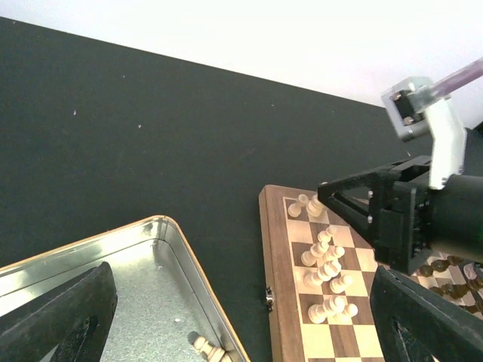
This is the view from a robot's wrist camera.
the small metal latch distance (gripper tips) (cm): 24
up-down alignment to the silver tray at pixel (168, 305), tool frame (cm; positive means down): +16
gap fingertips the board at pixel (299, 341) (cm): 23
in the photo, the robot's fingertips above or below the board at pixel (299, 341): above
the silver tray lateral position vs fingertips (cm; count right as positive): -8
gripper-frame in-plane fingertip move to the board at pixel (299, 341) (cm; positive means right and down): [+5, +19]
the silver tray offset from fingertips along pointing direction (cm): 14
